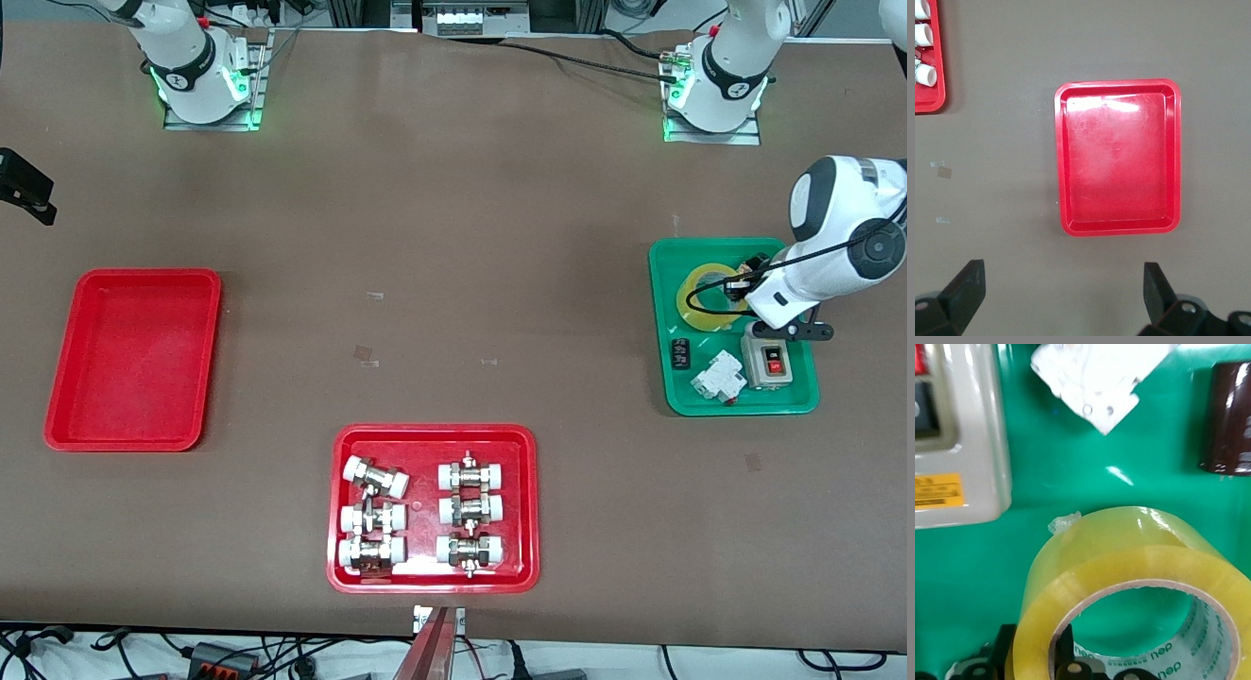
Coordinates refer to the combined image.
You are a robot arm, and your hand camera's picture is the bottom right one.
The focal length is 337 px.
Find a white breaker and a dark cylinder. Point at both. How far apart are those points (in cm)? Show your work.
White breaker: at (1106, 357), depth ~ 13.4 cm
Dark cylinder: at (1240, 418), depth ~ 15.1 cm
Difference across the image ~ 6.6 cm
Depth difference = 15.1 - 13.4 = 1.7 cm
Total distance = sqrt(difference across the image**2 + depth difference**2) = sqrt(6.6**2 + 1.7**2) = 6.8 cm
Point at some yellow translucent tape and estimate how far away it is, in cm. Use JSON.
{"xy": [1124, 556], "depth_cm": 12.4}
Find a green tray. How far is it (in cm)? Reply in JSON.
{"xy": [951, 582], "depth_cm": 20.7}
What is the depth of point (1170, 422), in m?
0.175
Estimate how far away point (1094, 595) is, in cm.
13.0
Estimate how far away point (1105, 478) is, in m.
0.185
